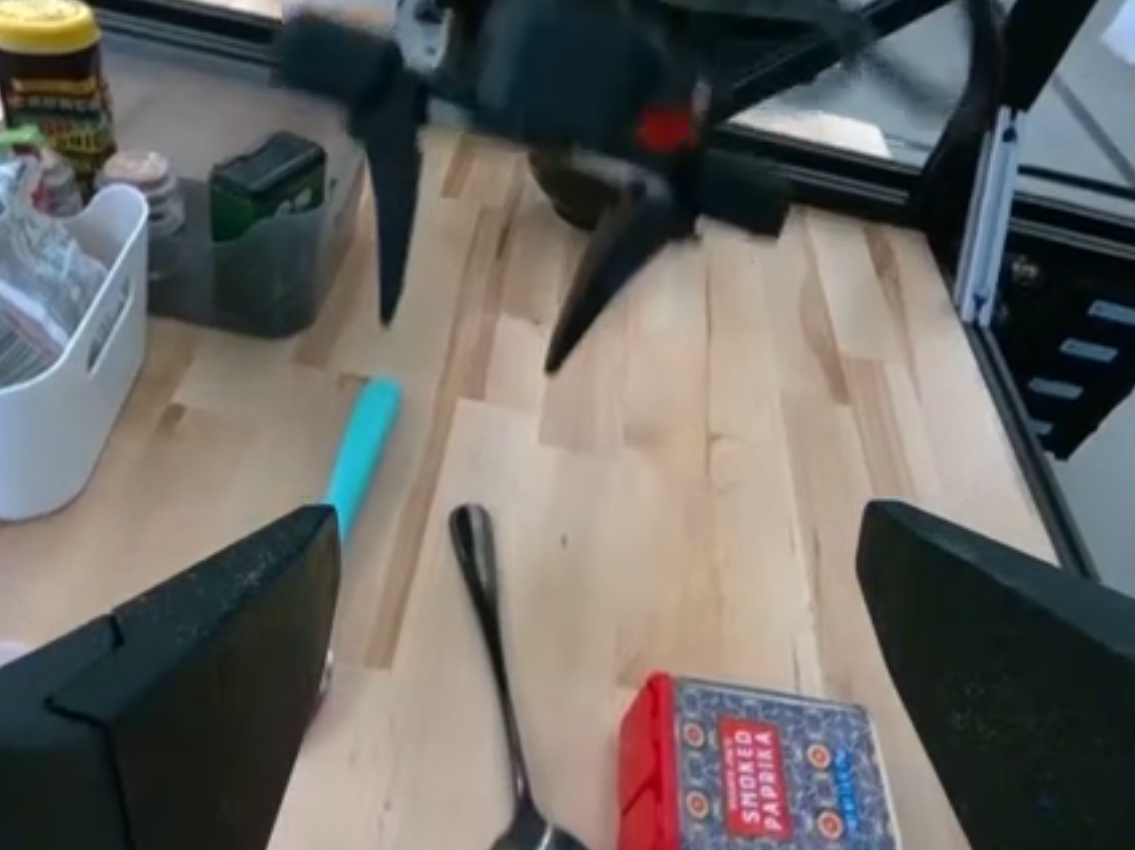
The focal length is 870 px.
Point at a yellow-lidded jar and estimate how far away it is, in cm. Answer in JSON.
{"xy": [38, 25], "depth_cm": 41.1}
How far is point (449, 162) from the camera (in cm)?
61.9
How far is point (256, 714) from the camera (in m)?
0.08
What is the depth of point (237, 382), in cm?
42.9
